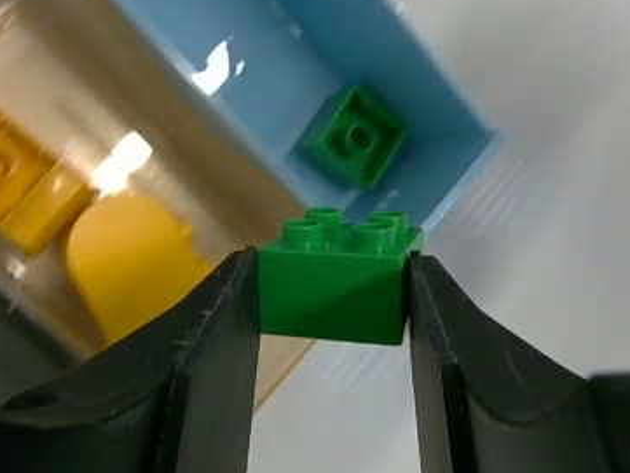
> How far back from the lens is pixel [372, 168]?
287 mm
> How far from the camera would you say pixel [274, 383] is?
233 mm
> how far away is pixel [440, 21] from the camera in this shot
324 mm
> I need the depth offset of pixel [313, 369] relative to pixel [219, 381], please.
200 mm
> Work out how far pixel [44, 67] is from the camera's viewpoint.
259 mm
